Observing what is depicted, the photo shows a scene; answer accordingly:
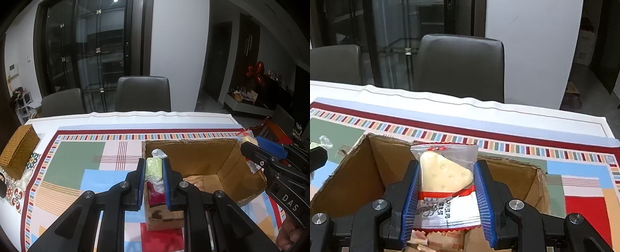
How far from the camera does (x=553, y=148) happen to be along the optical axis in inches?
17.99

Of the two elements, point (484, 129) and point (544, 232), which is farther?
point (484, 129)

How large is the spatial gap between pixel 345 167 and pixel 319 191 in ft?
0.159

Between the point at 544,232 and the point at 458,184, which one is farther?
the point at 458,184

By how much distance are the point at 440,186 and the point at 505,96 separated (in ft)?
4.427

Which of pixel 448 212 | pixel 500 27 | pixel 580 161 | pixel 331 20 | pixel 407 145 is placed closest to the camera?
pixel 448 212

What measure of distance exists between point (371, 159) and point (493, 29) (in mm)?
1117

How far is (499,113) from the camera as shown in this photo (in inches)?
22.13

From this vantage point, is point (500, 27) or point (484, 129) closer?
point (484, 129)

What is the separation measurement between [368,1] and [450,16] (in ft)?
2.157

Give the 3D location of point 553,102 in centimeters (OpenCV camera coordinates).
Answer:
(63.2, -15.8, 136.7)

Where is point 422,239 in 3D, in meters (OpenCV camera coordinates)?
(-0.054, 0.154, 0.246)

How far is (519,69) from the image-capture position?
1266mm

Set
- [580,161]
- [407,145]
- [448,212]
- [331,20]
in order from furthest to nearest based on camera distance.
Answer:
[331,20] → [580,161] → [407,145] → [448,212]

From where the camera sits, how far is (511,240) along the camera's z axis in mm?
68

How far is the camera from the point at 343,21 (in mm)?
1400

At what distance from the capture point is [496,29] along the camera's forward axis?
1138 millimetres

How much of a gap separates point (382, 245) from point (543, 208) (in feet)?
0.576

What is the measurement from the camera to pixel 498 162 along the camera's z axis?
0.770ft

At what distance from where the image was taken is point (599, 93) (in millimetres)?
2216

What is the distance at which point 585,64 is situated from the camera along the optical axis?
2.921 m

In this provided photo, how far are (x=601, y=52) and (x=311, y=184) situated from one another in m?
3.475

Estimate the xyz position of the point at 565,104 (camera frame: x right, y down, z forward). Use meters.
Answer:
(0.848, -0.168, 1.594)
